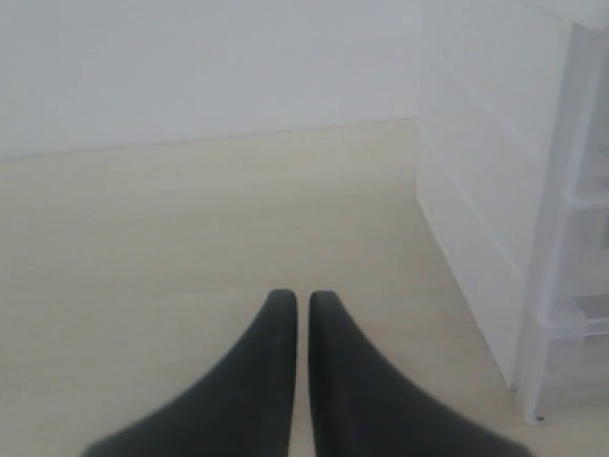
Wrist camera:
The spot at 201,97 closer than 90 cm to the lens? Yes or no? yes
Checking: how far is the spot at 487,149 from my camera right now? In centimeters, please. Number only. 24.2
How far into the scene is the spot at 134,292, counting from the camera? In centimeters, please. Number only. 33.7
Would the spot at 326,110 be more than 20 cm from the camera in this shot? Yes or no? yes
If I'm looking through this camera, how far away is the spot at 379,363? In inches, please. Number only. 3.3
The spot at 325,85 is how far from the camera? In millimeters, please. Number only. 510
